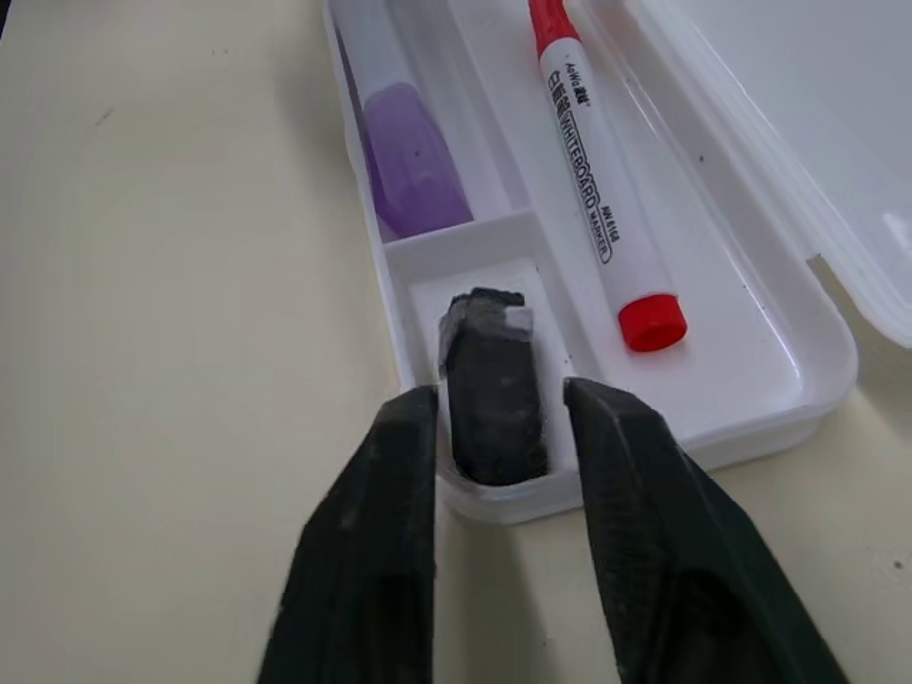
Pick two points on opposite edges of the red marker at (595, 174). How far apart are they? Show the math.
True span: about 1.3 cm
Opposite edges: (574, 182), (625, 164)
Span in pixels = sqrt((625 - 574)^2 + (182 - 164)^2) = 54 px
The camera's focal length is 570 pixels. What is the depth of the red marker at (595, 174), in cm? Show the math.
Depth = focal length * true span / span in pixels = 570 * 1.3 / 54 = 13.7 cm
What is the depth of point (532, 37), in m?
0.187
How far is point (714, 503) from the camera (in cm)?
6.7
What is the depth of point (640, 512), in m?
0.067
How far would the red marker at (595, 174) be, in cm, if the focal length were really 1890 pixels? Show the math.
Depth = focal length * true span / span in pixels = 1890 * 1.3 / 54 = 45.5 cm
